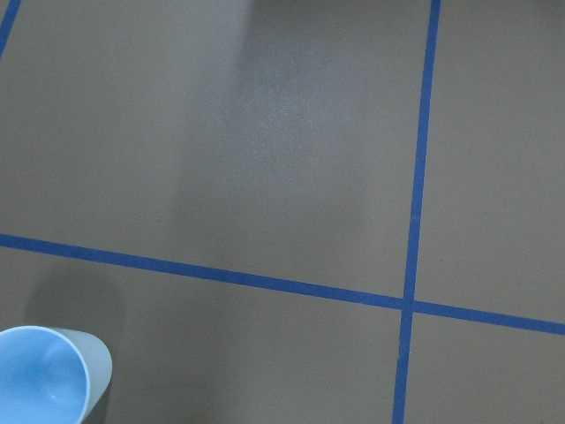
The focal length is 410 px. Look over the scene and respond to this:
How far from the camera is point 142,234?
1.130 ft

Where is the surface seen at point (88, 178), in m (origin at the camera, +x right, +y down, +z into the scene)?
(-0.166, -0.027, 0.348)

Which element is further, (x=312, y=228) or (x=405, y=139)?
(x=405, y=139)

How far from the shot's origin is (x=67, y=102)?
35.9cm

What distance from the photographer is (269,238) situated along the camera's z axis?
0.36 m

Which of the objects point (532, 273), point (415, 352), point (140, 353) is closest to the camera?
point (140, 353)

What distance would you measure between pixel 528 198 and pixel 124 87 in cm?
39.3

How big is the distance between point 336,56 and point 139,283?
0.912 ft

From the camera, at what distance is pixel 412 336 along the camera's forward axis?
35.4 centimetres

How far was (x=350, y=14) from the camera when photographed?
410mm

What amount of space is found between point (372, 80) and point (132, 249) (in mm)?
273

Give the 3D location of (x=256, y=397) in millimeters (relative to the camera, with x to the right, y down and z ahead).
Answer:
(-21, 151, 330)

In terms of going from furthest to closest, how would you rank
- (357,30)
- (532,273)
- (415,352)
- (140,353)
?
1. (357,30)
2. (532,273)
3. (415,352)
4. (140,353)

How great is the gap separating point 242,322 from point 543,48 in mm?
417

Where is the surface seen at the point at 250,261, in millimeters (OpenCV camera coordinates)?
(-28, 43, 350)

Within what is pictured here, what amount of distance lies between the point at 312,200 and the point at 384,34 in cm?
18.8

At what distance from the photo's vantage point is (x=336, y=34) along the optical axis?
0.40 meters

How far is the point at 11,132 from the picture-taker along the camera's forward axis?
34.8 centimetres

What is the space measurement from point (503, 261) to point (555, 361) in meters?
0.10

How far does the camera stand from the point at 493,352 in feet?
1.18

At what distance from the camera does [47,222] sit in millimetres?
337

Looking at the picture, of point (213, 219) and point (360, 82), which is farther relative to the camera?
point (360, 82)
